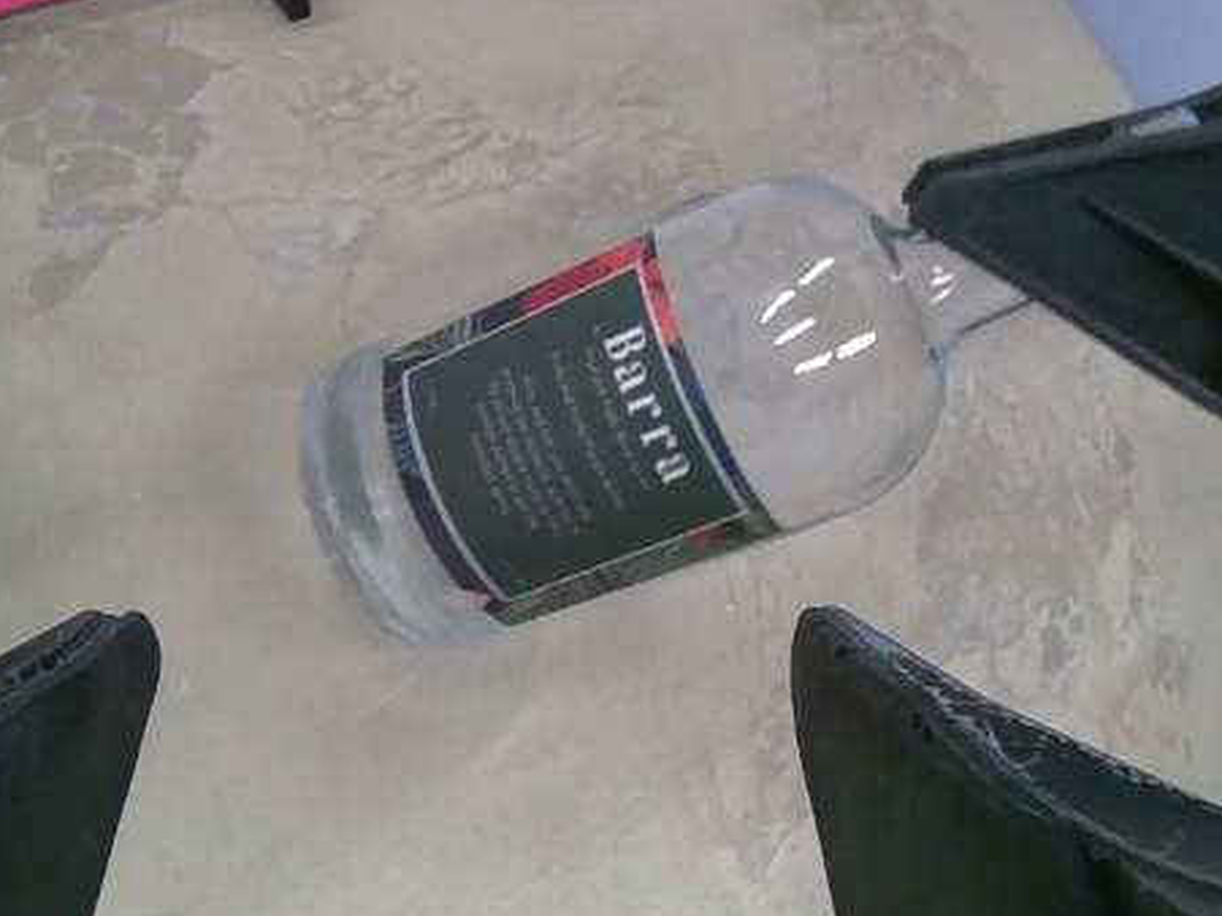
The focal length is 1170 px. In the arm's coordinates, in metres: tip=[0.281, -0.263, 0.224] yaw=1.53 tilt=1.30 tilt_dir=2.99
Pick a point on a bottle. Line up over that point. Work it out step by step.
Bottle: at (681, 402)
Going straight down, the gripper lands at: (212, 832)
Error right in the picture ≈ 0.072 m
Error up in the picture ≈ 0.079 m
Picture right, in the arm's axes = (cos(yaw), sin(yaw)) = (cos(1.53), sin(1.53)) = (0.041, 0.999)
Picture up, in the arm's axes = (-sin(yaw), cos(yaw)) = (-0.999, 0.041)
Move = error right × picture right + error up × picture up = 0.072 × (0.041, 0.999) + 0.079 × (-0.999, 0.041) = (-0.076, 0.075) m
New position = tip + move = (0.281, -0.263) + (-0.076, 0.075) = (0.205, -0.188) m
Distance to move = √((-0.076)² + 0.075²) = 0.107 m
Already lined up (within 0.02 m)? 0.107 ≥ 0.02, so no
